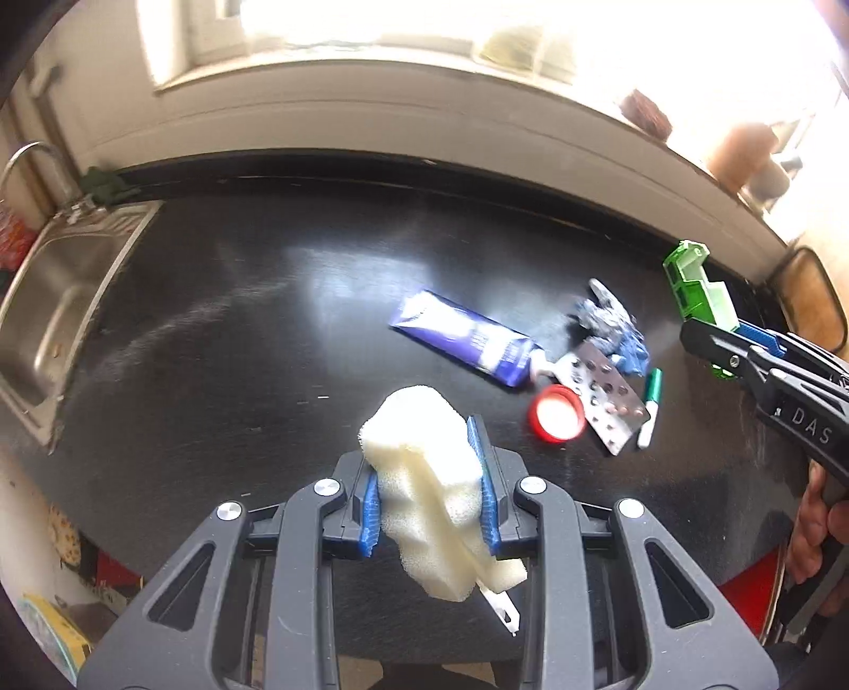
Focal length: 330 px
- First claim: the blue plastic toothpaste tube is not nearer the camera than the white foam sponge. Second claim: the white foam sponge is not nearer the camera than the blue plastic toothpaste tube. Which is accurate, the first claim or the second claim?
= the first claim
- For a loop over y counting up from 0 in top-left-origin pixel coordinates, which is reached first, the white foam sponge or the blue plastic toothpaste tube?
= the blue plastic toothpaste tube
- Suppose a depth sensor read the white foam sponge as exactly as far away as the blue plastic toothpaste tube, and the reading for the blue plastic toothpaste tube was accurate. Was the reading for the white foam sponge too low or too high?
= too high
